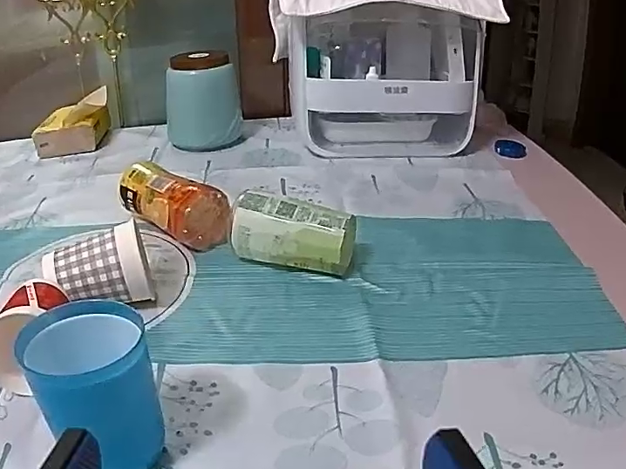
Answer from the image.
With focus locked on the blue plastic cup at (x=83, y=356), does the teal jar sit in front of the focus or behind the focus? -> Behind the focus.
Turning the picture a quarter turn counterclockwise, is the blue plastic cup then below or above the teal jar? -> Below.
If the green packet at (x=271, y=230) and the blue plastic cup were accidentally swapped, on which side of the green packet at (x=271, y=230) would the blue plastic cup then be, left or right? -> Right.
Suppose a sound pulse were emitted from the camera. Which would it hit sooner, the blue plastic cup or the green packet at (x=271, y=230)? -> The blue plastic cup.
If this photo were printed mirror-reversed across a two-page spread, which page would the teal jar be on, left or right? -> Right.
